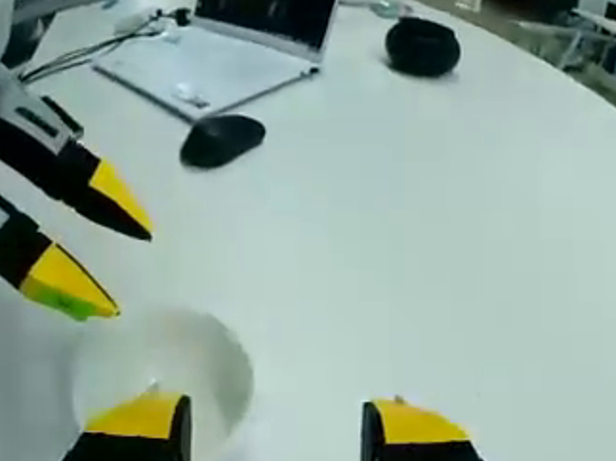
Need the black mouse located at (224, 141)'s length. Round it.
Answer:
It comes to about 9 centimeters.
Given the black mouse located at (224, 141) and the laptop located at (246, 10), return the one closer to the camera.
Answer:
It's the black mouse.
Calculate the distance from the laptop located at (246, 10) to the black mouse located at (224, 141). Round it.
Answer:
Estimated: 39 centimeters.
